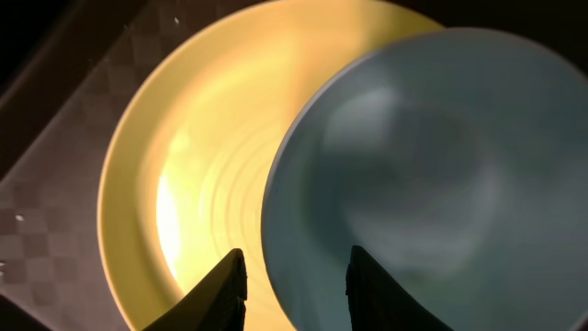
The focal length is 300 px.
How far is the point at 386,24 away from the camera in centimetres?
12.8

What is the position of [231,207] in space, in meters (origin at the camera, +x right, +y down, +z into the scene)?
(-0.028, 0.021, 0.143)

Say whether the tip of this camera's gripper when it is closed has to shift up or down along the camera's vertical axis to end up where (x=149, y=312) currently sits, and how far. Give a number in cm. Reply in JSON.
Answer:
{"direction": "down", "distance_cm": 3.3}

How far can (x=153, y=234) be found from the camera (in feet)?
0.459

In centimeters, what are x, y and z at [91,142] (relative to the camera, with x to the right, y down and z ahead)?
(-9.2, -1.0, 13.6)

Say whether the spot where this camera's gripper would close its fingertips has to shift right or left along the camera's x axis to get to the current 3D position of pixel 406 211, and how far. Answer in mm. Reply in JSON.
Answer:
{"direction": "right", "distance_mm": 55}

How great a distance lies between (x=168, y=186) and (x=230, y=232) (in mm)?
36

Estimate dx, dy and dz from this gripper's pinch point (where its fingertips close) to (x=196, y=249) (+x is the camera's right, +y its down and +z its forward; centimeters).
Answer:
(-4.6, 0.7, 5.0)

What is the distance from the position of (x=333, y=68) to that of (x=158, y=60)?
3.09 inches

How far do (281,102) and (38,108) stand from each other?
106 mm

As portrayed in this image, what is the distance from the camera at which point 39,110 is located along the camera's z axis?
0.424 feet

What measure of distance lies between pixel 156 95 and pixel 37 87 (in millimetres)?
52

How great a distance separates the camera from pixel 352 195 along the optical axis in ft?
0.457

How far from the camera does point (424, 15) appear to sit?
0.442 feet

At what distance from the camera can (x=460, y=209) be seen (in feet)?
0.455

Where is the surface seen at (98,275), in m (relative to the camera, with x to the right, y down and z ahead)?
(-0.094, 0.055, 0.145)

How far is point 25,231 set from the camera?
0.140 m

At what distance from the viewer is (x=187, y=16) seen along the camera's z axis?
130 millimetres

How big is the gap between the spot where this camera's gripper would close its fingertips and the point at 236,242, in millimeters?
57

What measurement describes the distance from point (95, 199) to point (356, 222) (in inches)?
4.88

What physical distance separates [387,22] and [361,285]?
0.357 ft

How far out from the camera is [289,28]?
0.127 metres
